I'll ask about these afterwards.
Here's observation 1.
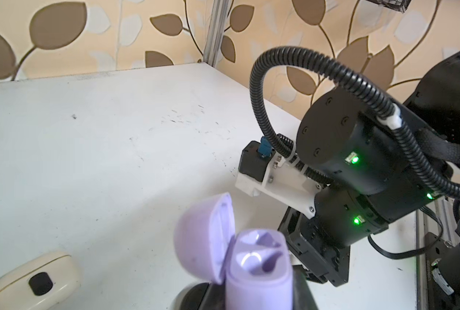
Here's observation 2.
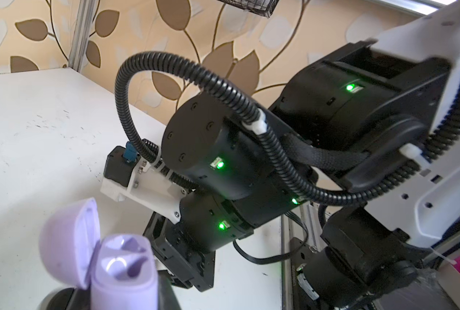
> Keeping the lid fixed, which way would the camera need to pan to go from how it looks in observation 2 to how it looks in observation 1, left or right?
Left
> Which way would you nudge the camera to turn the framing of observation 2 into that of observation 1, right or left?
Left
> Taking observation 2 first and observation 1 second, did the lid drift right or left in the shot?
Right
